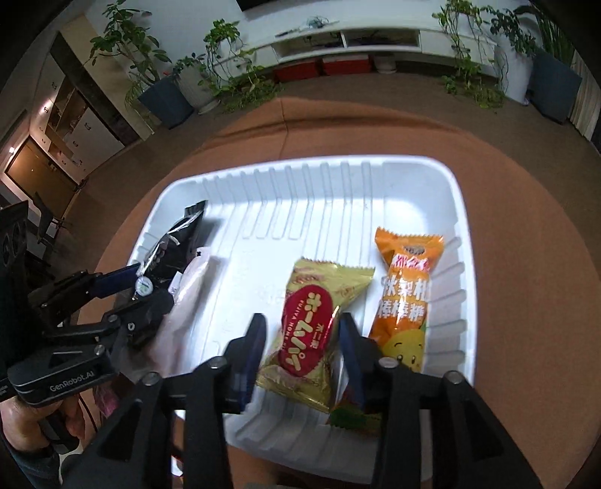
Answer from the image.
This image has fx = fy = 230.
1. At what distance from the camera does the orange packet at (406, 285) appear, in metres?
0.111 metres.
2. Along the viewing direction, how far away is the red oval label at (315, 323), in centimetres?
Approximately 11.6 centimetres.
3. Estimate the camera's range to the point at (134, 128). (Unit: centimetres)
It's about 189.0 centimetres away.
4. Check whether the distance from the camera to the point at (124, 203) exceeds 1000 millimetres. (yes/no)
Yes.
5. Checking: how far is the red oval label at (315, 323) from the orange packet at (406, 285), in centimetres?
Roughly 5.2 centimetres.
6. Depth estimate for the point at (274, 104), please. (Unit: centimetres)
I'd estimate 24.3 centimetres.
